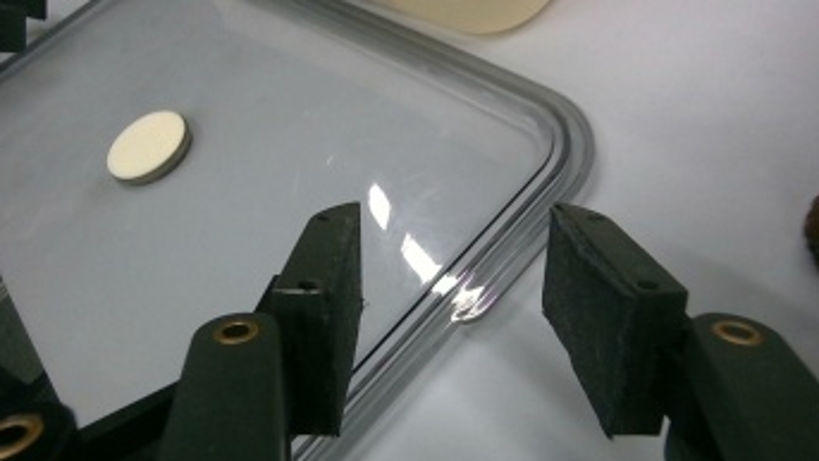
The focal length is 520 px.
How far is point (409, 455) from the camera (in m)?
0.122
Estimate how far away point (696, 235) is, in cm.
13.4
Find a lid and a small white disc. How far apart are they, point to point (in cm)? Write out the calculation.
Lid: pixel (340, 111), depth ≈ 19.6 cm
Small white disc: pixel (154, 139), depth ≈ 20.8 cm
Offset across the image ≈ 7.7 cm
Depth offset = 20.8 - 19.6 = 1.2 cm
Total distance = √(offset across the image² + depth offset²) = √(7.7² + 1.2²) = 7.8 cm
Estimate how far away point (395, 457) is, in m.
0.123
